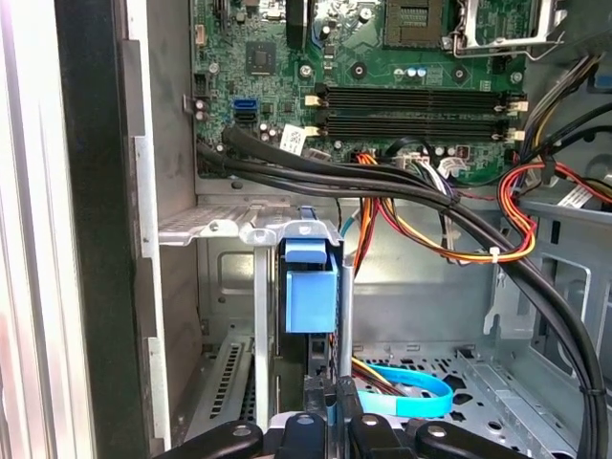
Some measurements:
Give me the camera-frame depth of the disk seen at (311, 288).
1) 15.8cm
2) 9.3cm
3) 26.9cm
1

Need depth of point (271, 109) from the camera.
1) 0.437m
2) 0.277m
2

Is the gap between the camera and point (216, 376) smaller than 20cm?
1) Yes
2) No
2

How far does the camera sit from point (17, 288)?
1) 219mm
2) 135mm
2

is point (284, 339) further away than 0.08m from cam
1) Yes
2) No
1

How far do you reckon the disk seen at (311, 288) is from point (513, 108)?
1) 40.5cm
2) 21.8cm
2

